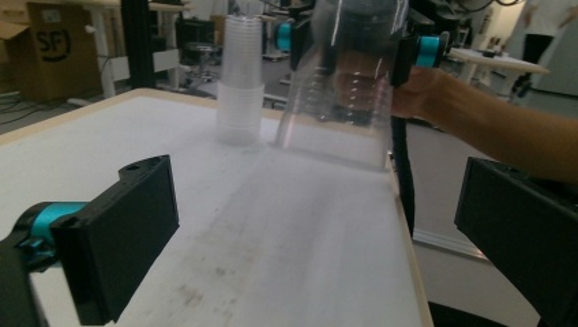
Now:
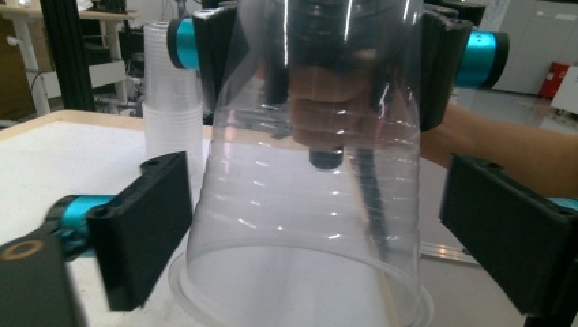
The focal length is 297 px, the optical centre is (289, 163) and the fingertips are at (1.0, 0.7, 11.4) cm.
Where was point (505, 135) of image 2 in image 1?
[521, 120]
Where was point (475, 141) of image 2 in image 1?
[490, 119]
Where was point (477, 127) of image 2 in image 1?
[493, 107]
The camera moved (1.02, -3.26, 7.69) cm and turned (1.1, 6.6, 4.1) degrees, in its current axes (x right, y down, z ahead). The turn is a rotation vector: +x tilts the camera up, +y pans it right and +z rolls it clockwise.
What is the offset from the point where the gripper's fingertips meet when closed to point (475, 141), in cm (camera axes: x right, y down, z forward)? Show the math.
Same point in image 1: (490, 119)
Lens distortion: small
Corrected for the turn = (490, 119) rotated by (-1.1, -6.6, -4.1) degrees = (440, 115)
Disparity in x = 440 - 475 = -35 px
Pixels from centre = 440 - 289 = 151 px
Depth = (focal length · move right - pixels from centre · move ahead) / disparity = (297 · 1.02 - 151 · 7.69) / (-35) = (302.94 - 1161.19) / (-35) = -858.25 / (-35) = 24.5 cm
Right of the camera ≈ 15.5 cm
Down from the camera ≈ -1.9 cm
Offset = (right, down, depth) - fingertips = (15.5, -1.9, 24.5) - (1.0, 0.7, 11.4) = (14.5, -2.6, 13.1) cm
Would the fingertips close on that exact spot? no
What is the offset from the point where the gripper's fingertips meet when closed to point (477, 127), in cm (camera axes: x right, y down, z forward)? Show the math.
Same point in image 1: (493, 107)
Lens distortion: small
Corrected for the turn = (493, 107) rotated by (-1.1, -6.6, -4.1) degrees = (442, 104)
Disparity in x = 442 - 477 = -35 px
Pixels from centre = 442 - 289 = 153 px
Depth = (focal length · move right - pixels from centre · move ahead) / disparity = (297 · 1.02 - 153 · 7.69) / (-35) = (302.94 - 1176.57) / (-35) = -873.63 / (-35) = 25.0 cm
Right of the camera ≈ 16.0 cm
Down from the camera ≈ -3.1 cm
Offset = (right, down, depth) - fingertips = (16.0, -3.1, 25.0) - (1.0, 0.7, 11.4) = (15.0, -3.8, 13.6) cm
Would the fingertips close on that exact spot? no
